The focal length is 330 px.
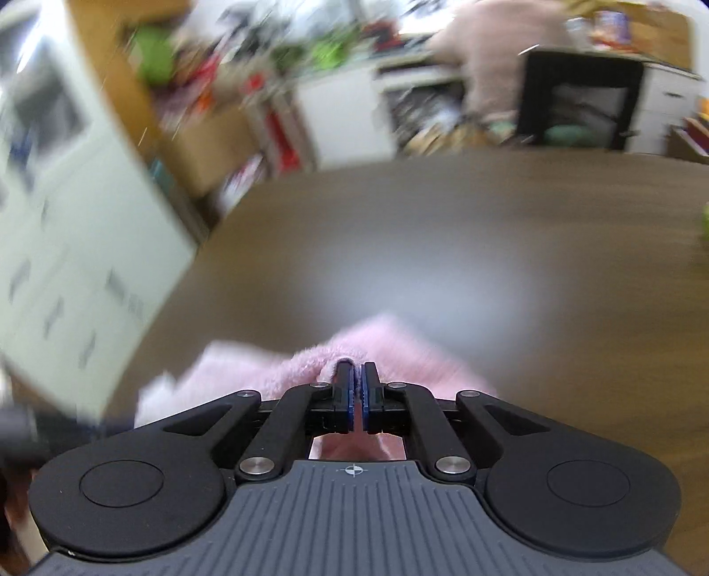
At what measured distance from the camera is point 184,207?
3.969 ft

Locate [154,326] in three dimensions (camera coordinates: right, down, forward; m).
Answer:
(-0.294, 0.045, 0.418)

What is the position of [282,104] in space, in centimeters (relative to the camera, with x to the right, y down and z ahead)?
(-31.3, -80.7, 121.3)

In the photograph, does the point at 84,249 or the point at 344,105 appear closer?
the point at 84,249

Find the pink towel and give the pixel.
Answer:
(310, 359)

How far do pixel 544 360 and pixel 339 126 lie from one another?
4.828 ft

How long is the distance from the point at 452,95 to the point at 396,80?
34.5 cm

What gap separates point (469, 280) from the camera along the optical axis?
0.319 metres

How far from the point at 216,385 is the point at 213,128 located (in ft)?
4.724

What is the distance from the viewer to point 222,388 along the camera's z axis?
0.304m

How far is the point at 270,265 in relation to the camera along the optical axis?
1.403ft

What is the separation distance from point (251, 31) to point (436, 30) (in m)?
0.997

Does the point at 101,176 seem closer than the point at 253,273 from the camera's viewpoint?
No

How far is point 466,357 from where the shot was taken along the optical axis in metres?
0.265

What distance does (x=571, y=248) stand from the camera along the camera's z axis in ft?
1.000

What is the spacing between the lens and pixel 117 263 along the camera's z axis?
914mm

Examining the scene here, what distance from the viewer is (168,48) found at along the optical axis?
1.317 meters

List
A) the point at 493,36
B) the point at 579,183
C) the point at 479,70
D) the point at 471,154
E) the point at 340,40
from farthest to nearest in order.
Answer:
the point at 340,40, the point at 479,70, the point at 493,36, the point at 471,154, the point at 579,183

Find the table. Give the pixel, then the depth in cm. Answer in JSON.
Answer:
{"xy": [443, 244], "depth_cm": 36.4}
